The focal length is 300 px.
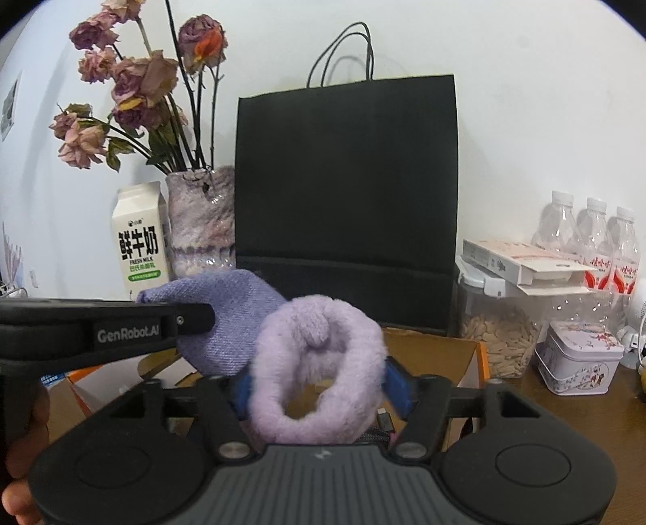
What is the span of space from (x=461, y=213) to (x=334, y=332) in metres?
0.309

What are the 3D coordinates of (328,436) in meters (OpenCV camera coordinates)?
(0.002, 0.051, 0.097)

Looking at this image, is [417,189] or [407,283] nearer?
[417,189]

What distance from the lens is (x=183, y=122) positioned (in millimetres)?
363

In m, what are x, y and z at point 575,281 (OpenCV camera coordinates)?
(0.246, -0.010, 0.219)

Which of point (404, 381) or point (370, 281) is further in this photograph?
point (370, 281)

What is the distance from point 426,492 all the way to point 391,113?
0.294 metres

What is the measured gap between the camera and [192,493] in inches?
1.59

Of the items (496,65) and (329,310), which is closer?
(329,310)

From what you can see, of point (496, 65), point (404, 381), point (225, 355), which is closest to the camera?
point (404, 381)

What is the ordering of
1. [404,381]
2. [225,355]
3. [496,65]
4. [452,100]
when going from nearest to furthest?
[404,381] < [225,355] < [452,100] < [496,65]

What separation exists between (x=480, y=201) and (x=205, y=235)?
357 mm

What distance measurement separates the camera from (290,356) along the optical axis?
0.122 metres

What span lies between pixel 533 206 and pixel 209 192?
0.423m

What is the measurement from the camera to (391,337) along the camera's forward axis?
0.949ft

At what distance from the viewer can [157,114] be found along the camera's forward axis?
0.848ft

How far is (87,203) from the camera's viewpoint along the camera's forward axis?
1.940 feet

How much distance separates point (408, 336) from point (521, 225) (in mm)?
234

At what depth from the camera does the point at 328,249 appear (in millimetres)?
318

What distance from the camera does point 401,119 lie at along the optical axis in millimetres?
244

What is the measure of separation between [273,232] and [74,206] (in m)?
0.745

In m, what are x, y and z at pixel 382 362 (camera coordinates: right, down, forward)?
(0.024, 0.029, 0.121)

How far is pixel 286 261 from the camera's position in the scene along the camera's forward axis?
338mm
